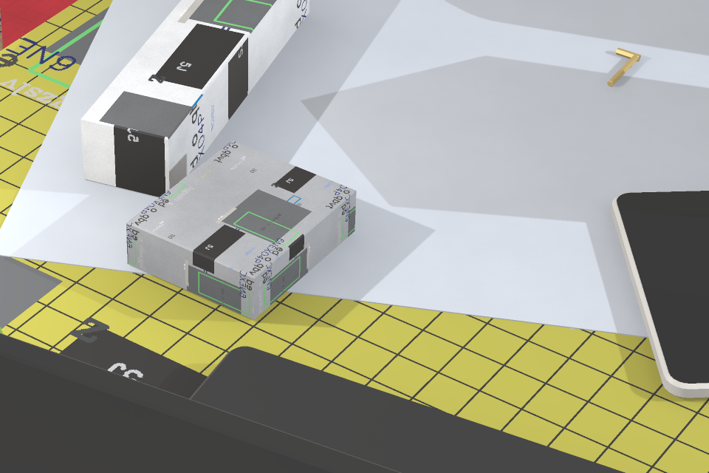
The box near column 241, row 228 lies at roughly 41.1 in from the camera.
From where the picture was taken, the point at column 205, row 46 is about 45.1 in away.
The segment joining the hex key near column 626, row 66 and the box near column 241, row 228 has a length of 10.6 in.
The hex key near column 626, row 66 appears at a camera distance of 47.5 in.
The point at column 132, row 115 sits 43.1 in from the camera.
The range from the camera to the point at column 179, row 389 is 39.0 in.
